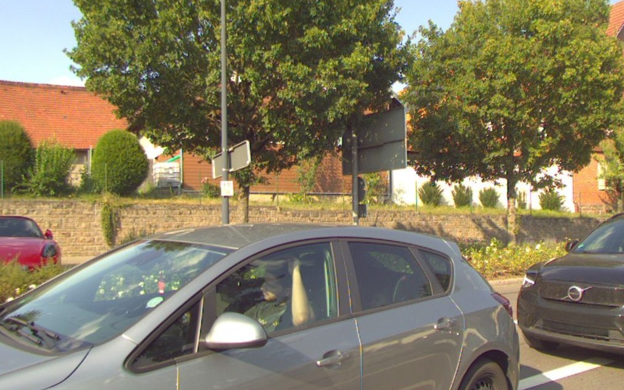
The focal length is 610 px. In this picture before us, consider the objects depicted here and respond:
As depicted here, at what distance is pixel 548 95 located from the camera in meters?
17.9

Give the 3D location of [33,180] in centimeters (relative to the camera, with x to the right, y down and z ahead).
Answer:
(-971, -48, 2130)

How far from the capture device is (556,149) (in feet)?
64.4

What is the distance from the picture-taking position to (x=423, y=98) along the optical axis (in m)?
18.5

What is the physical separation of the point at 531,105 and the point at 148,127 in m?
11.9

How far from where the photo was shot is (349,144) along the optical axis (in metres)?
15.8

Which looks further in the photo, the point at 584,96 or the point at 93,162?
the point at 93,162

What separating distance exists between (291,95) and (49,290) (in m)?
9.00

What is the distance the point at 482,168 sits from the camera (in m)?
20.1

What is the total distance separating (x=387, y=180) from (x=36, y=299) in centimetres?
2719

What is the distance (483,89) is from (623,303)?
11.4 metres

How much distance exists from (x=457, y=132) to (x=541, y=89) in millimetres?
2704

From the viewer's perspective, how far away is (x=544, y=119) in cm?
1874

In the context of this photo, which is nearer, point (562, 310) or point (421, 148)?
point (562, 310)

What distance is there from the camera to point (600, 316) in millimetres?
6013

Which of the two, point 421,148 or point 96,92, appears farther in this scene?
point 421,148

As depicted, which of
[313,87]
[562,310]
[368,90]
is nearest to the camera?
[562,310]

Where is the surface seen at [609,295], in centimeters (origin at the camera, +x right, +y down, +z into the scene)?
(291, 95, 597)

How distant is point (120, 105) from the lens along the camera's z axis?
13.4 m

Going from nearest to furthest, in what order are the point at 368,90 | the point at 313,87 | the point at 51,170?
the point at 313,87, the point at 368,90, the point at 51,170

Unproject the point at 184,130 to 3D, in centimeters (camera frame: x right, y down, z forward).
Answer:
(-278, -134, 1333)

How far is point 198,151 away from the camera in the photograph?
13757 millimetres

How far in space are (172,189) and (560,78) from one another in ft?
50.8
